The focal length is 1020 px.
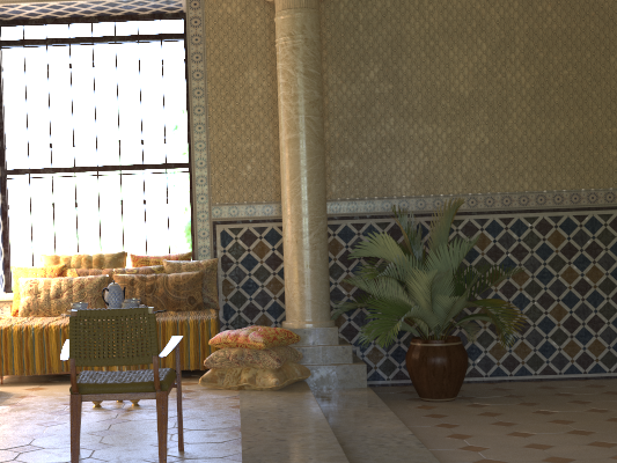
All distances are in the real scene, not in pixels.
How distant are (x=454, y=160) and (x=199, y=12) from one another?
3.95 m

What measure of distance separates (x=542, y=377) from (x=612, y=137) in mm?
3348

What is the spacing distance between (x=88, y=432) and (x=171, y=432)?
769mm

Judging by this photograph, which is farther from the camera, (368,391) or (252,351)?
(368,391)

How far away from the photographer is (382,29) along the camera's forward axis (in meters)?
14.0

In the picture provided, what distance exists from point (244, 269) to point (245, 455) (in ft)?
19.9

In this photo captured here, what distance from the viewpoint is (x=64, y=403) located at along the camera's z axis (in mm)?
10671

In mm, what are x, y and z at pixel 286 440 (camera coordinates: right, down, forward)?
(-182, 1728, 8440)

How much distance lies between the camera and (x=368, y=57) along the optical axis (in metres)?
13.9

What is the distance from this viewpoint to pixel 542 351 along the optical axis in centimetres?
1408

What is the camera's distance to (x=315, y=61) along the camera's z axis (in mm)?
13030

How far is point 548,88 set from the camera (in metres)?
14.1

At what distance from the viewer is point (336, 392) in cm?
1222

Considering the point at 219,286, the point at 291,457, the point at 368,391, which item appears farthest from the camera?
the point at 219,286

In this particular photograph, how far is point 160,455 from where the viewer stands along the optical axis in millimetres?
7323

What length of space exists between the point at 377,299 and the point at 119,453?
5.70m

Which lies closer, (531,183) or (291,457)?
(291,457)

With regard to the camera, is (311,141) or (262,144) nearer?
(311,141)

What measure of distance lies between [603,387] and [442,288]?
2.84m

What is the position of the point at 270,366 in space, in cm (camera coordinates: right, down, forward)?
(-42, 149, 1132)

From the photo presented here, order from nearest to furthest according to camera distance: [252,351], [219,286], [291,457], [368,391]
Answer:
[291,457]
[252,351]
[368,391]
[219,286]

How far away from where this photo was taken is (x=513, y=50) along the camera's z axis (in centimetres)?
1408

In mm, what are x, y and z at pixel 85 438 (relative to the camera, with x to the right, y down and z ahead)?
(-1930, 1790, 8688)
